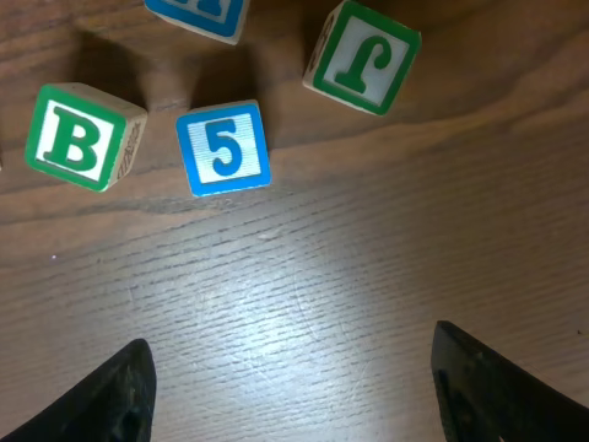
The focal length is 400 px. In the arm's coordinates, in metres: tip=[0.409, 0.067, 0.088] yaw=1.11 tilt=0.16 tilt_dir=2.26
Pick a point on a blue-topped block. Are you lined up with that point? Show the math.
Blue-topped block: at (220, 130)
Spot straight below the gripper: (268, 235)
Gap right in the image ≈ -0.017 m
Gap up in the image ≈ 0.051 m
Image right, in the arm's axes = (cos(yaw), sin(yaw)) = (cos(1.11), sin(1.11)) = (0.445, 0.896)
Image up, in the arm's axes = (-sin(yaw), cos(yaw)) = (-0.896, 0.445)
Move = gap right · image right + gap up · image up = -0.017 · (0.445, 0.896) + 0.051 · (-0.896, 0.445) = (-0.053, 0.007) m
New position = tip + move = (0.409, 0.067) + (-0.053, 0.007) = (0.356, 0.074) m
Length of the move = √((-0.053)² + 0.007²) = 0.053 m
Lined up (within 0.02 m)? 0.053 ≥ 0.02, so no
